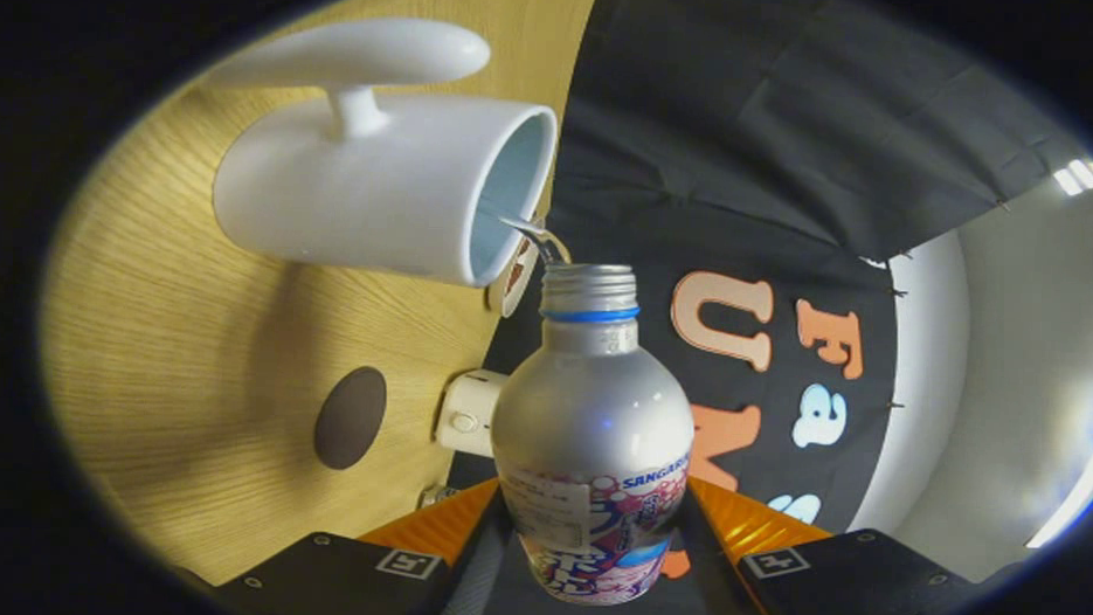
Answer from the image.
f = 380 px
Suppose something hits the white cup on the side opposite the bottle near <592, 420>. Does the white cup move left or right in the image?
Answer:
right
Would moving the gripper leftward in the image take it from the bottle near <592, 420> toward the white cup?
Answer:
yes
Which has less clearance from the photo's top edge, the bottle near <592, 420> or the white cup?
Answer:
the white cup
